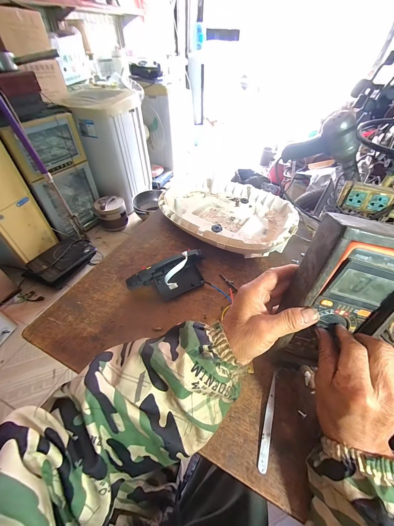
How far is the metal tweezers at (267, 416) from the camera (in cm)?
30.7
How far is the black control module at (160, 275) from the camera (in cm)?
43.3
